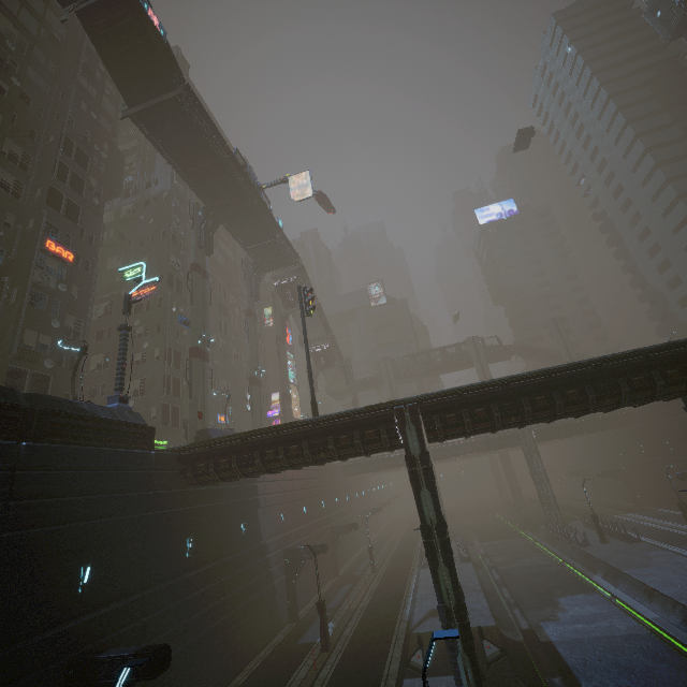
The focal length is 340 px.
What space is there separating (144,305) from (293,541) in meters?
28.2

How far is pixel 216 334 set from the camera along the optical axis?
47.5m

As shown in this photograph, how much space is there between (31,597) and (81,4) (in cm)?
3497

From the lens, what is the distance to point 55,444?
1290cm

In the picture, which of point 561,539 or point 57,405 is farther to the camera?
point 561,539

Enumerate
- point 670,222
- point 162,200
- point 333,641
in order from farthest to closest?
point 670,222 > point 162,200 > point 333,641

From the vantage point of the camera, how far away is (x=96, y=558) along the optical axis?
13.5 meters

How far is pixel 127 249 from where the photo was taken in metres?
43.2

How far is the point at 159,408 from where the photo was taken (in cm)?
3192

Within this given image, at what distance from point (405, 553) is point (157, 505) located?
119 feet

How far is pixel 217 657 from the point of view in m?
18.4

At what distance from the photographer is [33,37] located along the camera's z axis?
92.5ft

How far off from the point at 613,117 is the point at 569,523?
61.7 metres

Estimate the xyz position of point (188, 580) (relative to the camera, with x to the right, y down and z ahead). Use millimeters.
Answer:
(-7902, 12059, 17500)

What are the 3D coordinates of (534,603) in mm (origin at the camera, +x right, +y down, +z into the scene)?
(13781, 18827, 24844)

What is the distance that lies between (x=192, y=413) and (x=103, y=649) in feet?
57.4

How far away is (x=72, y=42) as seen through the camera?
33750 millimetres

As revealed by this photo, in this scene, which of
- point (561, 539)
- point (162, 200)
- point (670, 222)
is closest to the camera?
point (561, 539)

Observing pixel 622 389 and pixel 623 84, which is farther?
pixel 623 84

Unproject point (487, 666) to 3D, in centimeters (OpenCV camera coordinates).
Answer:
(672, 1502, 1599)

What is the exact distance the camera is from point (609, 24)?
5919cm

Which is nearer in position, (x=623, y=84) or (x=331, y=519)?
(x=331, y=519)

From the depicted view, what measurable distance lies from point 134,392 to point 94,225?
15.9 metres
